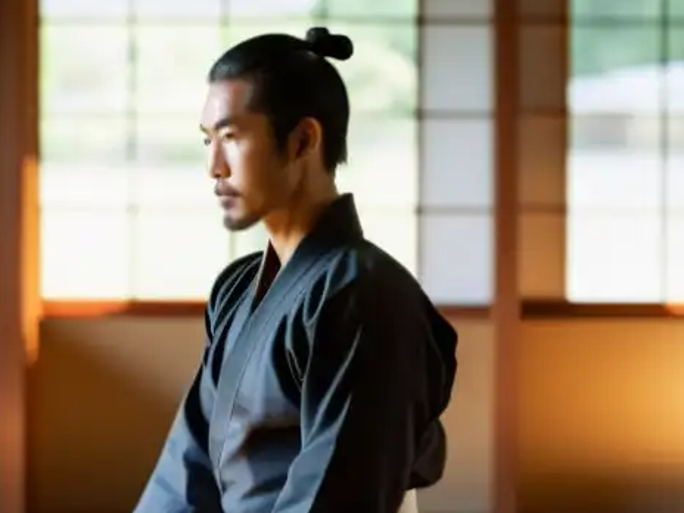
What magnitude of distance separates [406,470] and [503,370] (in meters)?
2.56

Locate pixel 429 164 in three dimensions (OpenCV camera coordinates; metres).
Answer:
(0.27, -0.28, 5.35)

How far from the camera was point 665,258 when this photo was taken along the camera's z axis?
216 inches

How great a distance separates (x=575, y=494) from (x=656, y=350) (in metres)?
0.51

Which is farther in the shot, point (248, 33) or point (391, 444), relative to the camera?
point (248, 33)

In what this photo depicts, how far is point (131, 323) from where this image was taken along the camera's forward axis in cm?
526

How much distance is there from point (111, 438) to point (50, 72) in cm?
116

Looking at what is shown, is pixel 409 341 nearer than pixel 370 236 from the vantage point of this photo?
Yes

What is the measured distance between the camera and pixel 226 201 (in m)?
2.77

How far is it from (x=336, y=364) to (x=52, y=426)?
9.12 feet

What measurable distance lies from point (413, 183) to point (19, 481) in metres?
1.51

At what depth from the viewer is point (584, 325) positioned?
211 inches

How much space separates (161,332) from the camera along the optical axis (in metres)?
5.26

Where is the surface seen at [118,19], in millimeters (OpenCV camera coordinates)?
(-698, -741, 5364)

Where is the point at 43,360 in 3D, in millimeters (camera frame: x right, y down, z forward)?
(-920, 321, 5257)

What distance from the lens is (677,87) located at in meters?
5.48

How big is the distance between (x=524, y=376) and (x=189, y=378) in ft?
3.39

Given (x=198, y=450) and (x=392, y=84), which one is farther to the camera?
(x=392, y=84)

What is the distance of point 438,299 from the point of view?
210 inches

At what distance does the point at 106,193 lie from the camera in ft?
17.6

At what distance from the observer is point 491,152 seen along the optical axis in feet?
17.4
